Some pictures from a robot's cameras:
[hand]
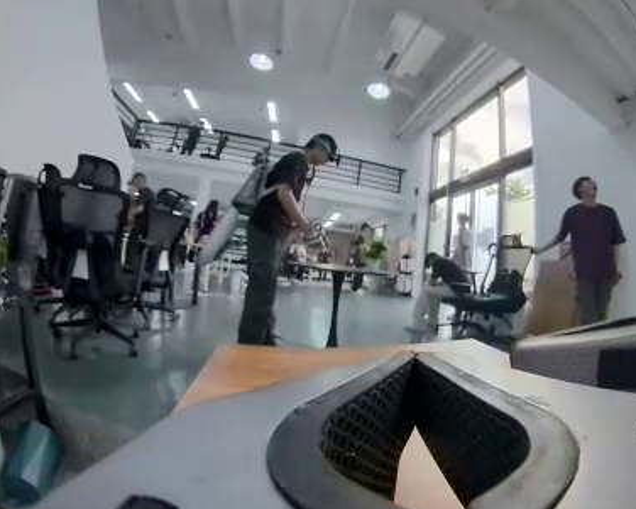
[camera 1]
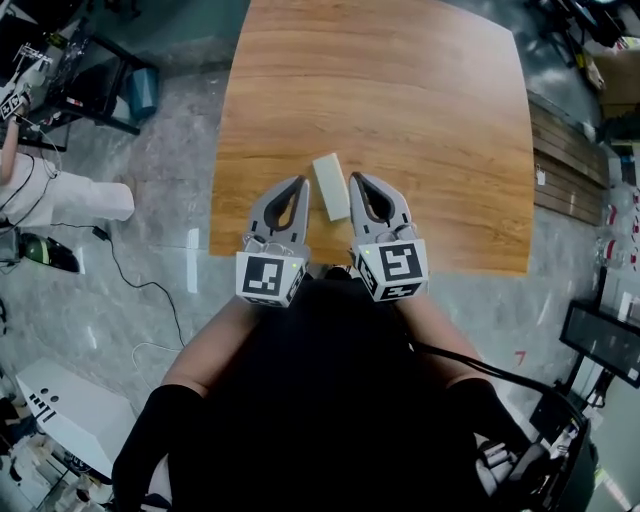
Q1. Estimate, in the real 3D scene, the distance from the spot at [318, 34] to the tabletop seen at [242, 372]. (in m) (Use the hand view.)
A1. around 6.68 m

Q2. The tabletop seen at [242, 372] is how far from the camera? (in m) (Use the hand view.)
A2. around 0.71 m

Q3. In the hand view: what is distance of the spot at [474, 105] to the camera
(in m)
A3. around 4.25 m

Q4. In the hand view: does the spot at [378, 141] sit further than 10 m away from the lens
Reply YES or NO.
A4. NO

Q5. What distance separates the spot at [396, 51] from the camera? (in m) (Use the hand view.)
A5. around 3.93 m

